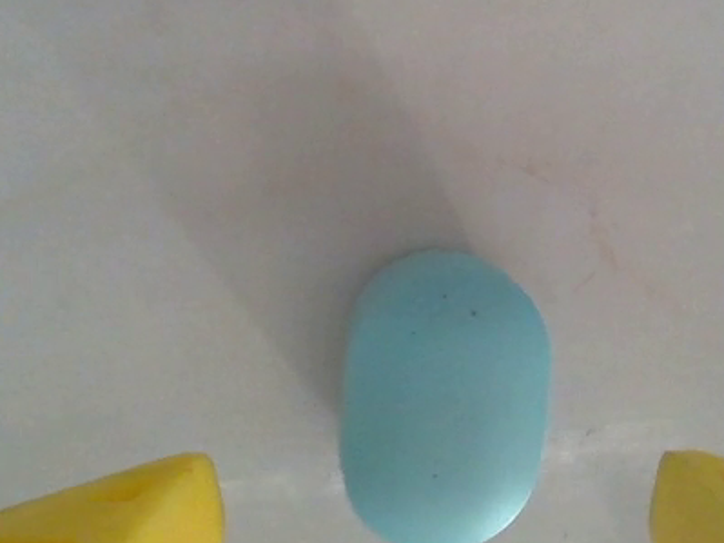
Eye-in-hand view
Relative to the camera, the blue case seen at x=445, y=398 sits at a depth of 133 millimetres.
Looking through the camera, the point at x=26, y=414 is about 156 millimetres away.
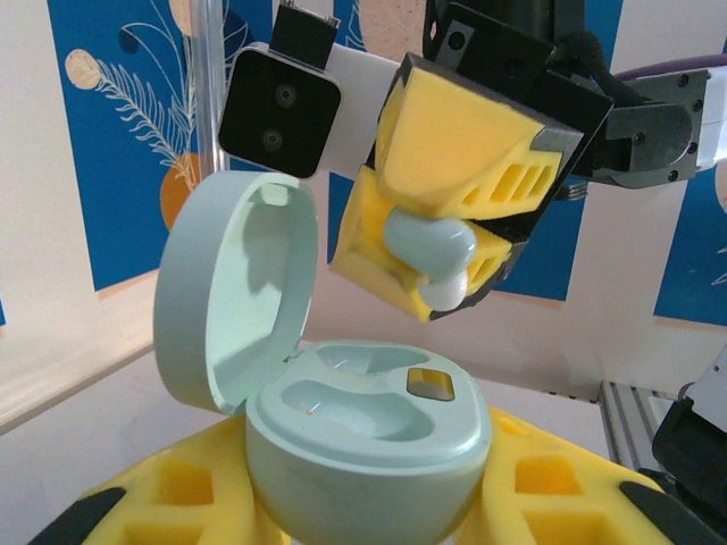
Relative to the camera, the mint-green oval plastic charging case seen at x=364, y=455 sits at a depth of 69 millimetres.
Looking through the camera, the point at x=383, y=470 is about 68 millimetres away.
